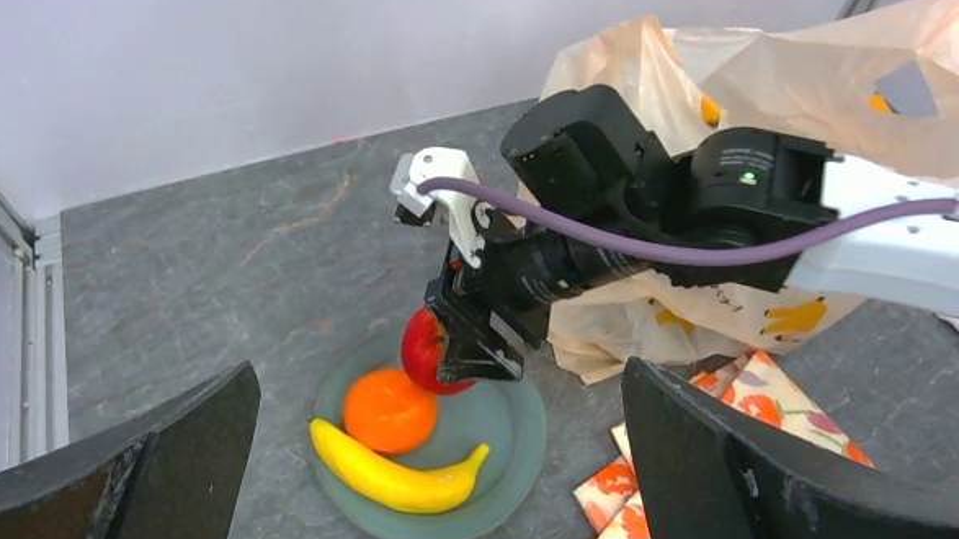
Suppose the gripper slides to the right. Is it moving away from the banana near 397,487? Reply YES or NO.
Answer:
YES
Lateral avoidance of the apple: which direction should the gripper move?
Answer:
Right
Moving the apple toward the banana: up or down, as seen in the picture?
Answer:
Down
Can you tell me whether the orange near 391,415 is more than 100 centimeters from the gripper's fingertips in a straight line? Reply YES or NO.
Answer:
NO
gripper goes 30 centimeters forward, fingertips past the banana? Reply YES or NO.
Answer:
YES
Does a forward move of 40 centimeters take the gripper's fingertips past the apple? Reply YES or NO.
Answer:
YES
